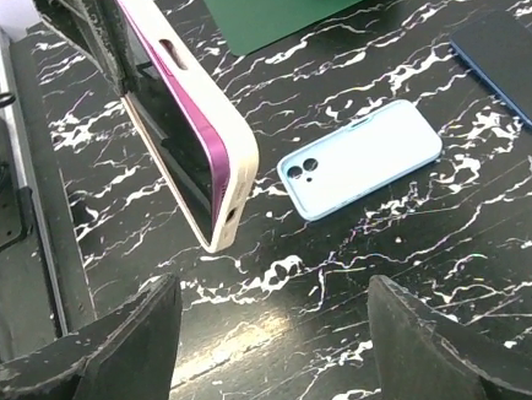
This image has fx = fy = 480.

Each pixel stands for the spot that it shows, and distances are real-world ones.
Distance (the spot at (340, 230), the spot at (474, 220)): 11.8 centimetres
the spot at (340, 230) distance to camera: 44.6 centimetres
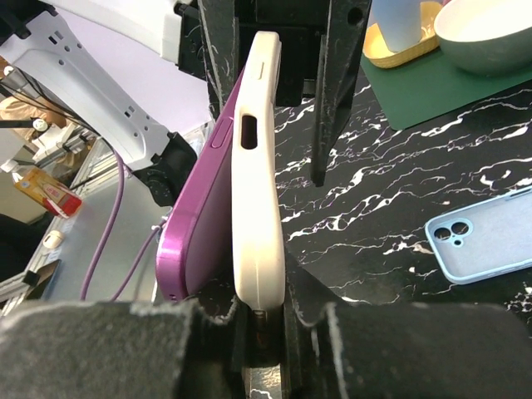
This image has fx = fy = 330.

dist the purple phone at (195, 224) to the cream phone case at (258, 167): 2.3 centimetres
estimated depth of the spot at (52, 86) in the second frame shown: 37.2 centimetres
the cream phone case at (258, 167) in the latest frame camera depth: 9.0 centimetres
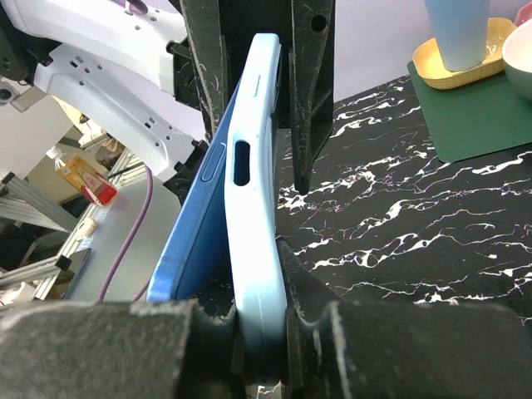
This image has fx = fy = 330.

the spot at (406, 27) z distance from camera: 58.8 centimetres
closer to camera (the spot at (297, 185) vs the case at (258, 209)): the case at (258, 209)
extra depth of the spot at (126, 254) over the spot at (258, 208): 56.6 centimetres
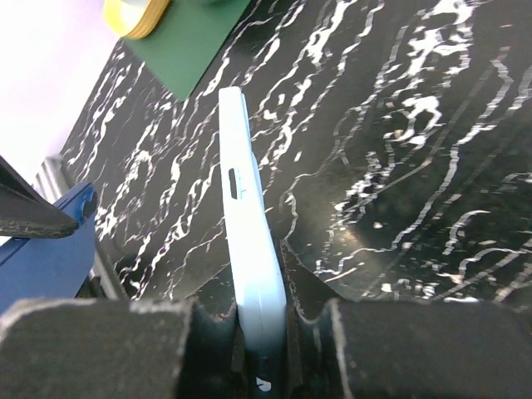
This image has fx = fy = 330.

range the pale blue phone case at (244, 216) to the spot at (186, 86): 39.3 centimetres
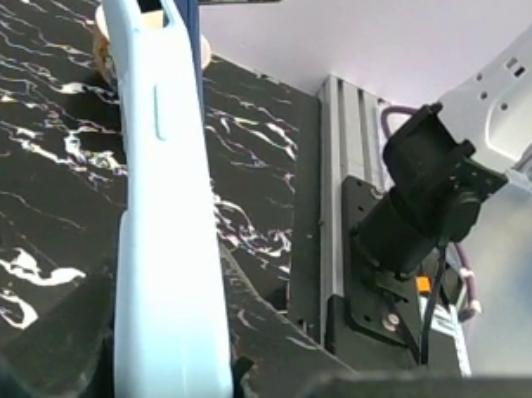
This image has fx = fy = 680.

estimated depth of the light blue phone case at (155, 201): 9.2 centimetres
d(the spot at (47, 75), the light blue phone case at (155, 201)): 56.2 centimetres
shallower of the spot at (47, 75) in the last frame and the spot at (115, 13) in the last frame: the spot at (115, 13) in the last frame
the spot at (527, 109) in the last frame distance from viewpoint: 51.2 centimetres
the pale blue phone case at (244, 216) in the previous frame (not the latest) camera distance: 8.9 centimetres
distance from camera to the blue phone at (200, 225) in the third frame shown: 9.1 centimetres
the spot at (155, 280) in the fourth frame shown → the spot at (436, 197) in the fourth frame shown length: 33.0 centimetres
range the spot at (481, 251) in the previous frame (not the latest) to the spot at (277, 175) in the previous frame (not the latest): 18.4 centimetres
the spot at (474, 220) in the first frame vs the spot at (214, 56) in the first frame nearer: the spot at (474, 220) in the first frame
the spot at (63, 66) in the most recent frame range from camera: 62.8 centimetres
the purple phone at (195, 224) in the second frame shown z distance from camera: 8.2 centimetres
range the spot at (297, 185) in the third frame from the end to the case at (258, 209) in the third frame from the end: 6.2 centimetres
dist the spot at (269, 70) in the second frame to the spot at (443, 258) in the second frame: 28.4 centimetres
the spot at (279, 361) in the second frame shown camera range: 9.4 centimetres
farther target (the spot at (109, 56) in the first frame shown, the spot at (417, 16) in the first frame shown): the spot at (417, 16) in the first frame shown
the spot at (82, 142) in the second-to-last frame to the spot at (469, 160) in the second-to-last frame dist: 60.3 centimetres
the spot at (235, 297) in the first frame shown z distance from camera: 44.0 centimetres
